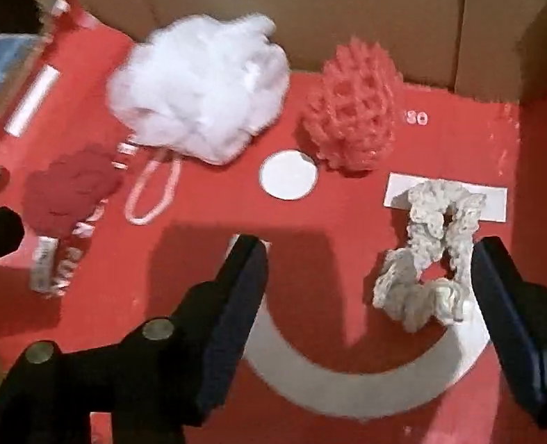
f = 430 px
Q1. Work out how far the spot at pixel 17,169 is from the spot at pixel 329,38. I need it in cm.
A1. 23.1 cm

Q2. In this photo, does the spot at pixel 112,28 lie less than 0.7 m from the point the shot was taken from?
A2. Yes

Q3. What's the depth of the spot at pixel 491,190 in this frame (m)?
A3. 0.207 m

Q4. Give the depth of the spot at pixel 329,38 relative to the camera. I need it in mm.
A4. 238 mm

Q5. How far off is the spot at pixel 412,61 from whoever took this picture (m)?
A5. 0.229 m

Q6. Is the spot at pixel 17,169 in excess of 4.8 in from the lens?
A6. Yes

